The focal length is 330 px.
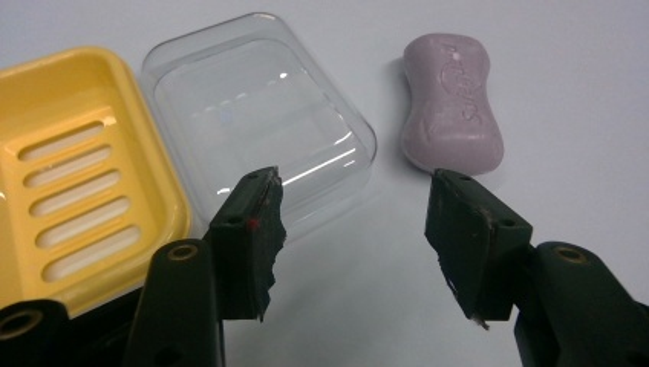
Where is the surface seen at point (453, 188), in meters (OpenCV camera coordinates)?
(0.034, 0.001, 0.088)

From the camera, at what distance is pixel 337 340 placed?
14.4cm

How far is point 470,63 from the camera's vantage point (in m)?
0.18

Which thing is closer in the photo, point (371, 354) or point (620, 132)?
point (371, 354)

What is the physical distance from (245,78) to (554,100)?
19.8 centimetres

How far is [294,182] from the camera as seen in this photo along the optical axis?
0.18 metres

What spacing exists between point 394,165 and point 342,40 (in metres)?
0.10

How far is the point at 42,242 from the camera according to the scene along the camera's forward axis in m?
0.15

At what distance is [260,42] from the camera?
0.23 meters

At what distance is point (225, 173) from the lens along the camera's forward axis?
179 mm

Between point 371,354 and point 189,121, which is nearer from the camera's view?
point 371,354

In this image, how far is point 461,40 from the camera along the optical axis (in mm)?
189

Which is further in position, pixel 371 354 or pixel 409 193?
pixel 409 193

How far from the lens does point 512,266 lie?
0.239 feet

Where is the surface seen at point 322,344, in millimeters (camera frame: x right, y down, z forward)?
(-1, 69, 143)

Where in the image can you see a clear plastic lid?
(260, 115)

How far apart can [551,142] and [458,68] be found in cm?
7.6

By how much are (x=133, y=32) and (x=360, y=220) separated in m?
0.20

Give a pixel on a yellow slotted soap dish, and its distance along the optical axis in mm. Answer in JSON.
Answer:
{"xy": [74, 173], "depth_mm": 166}

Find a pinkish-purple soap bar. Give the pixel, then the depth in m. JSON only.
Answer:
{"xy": [452, 104], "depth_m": 0.165}
